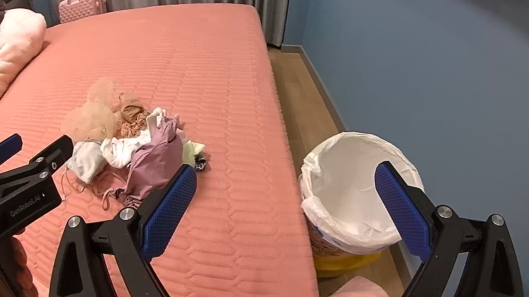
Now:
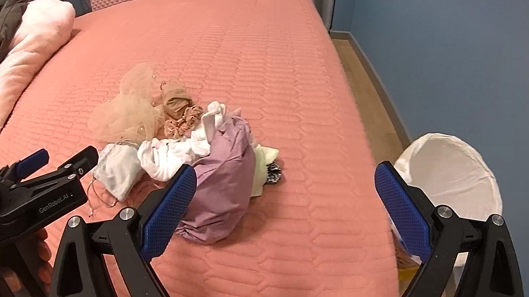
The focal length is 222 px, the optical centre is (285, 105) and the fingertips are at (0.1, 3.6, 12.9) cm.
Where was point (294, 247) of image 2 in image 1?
[215, 221]
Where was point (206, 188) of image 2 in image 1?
[143, 166]
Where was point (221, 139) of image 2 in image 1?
[157, 132]
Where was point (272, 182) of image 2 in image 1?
[199, 169]
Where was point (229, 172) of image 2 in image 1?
[159, 154]
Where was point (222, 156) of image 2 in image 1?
[156, 142]
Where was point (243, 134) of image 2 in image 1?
[170, 127]
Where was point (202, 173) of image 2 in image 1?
[140, 156]
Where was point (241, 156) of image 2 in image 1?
[168, 142]
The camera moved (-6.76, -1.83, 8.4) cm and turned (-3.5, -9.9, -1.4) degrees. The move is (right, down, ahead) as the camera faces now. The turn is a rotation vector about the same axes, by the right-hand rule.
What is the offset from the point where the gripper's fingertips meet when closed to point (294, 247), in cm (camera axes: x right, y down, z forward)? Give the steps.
Match in image 1: (215, 221)
Lens distortion: too large to triangulate
Estimated depth ≈ 22.4 cm
Right of the camera ≈ 1.1 cm
Down from the camera ≈ 17.0 cm
From the fingertips = (right, down, depth) − fingertips = (1.1, 17.0, 22.4) − (0.1, 3.6, 12.9) = (1.0, 13.4, 9.5) cm
Would closing now pinch that exact spot? no
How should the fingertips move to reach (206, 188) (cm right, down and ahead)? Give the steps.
Match in image 1: (143, 166)
Lens distortion: too large to triangulate
Estimated depth ≈ 18.8 cm
Right of the camera ≈ -7.4 cm
Down from the camera ≈ 7.8 cm
From the fingertips = (right, down, depth) − fingertips = (-7.4, 7.8, 18.8) − (0.1, 3.6, 12.9) = (-7.5, 4.2, 5.9) cm
Would closing now pinch that exact spot? no
